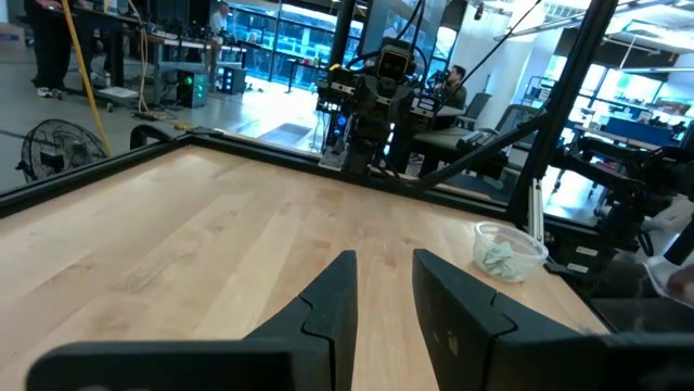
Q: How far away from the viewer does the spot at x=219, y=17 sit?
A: About 445.5 cm from the camera.
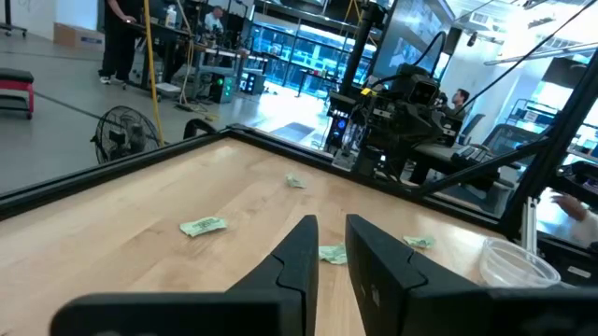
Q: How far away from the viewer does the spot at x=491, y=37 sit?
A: About 442.8 cm from the camera.
